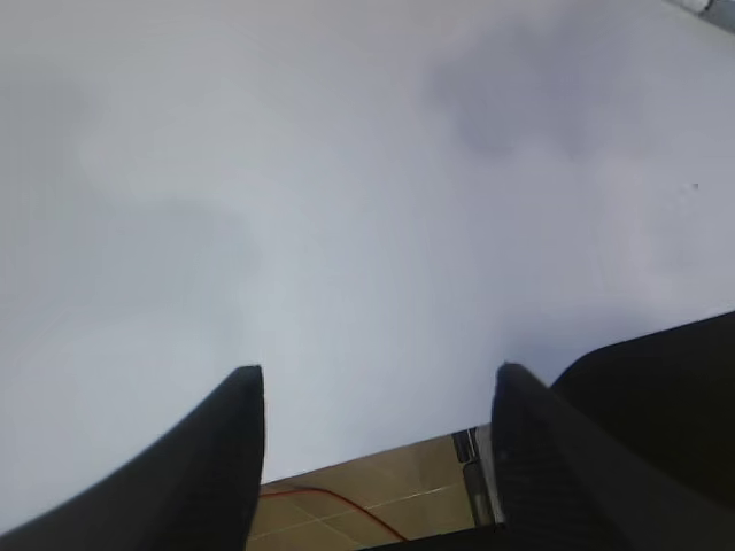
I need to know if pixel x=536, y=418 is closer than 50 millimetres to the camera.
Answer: No.
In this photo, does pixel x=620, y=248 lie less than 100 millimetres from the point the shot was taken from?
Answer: No.
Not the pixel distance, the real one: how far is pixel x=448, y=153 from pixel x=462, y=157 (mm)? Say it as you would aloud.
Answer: Eight millimetres.
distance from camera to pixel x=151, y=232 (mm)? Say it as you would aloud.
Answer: Three hundred twenty-six millimetres.
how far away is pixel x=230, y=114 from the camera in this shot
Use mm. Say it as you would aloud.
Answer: Three hundred nineteen millimetres.
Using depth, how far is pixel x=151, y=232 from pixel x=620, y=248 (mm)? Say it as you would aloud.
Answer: Two hundred sixty-two millimetres.
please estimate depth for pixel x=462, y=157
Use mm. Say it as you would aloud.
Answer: Three hundred eleven millimetres.
